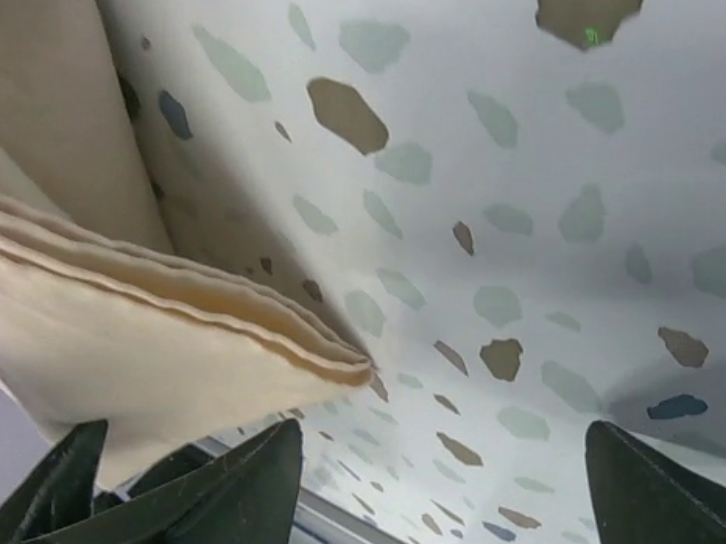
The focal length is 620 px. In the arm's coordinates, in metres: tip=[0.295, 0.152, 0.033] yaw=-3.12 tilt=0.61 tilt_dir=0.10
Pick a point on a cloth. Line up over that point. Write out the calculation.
Cloth: pixel (67, 296)
Going straight down, the gripper lands at: (502, 362)
Error right in the image ≈ -0.105 m
Error up in the image ≈ 0.010 m
Image right, in the arm's axes = (cos(yaw), sin(yaw)) = (cos(-3.12), sin(-3.12)) = (-1.000, -0.022)
Image up, in the arm's axes = (-sin(yaw), cos(yaw)) = (0.022, -1.000)
Move = error right × image right + error up × image up = -0.105 × (-1.000, -0.022) + 0.010 × (0.022, -1.000) = (0.105, -0.008) m
Target = tip + move = (0.295, 0.152) + (0.105, -0.008) = (0.400, 0.144) m
Distance to move = √(0.105² + (-0.008)²) = 0.105 m
Already lined up (within 0.02 m)? 0.105 ≥ 0.02, so no
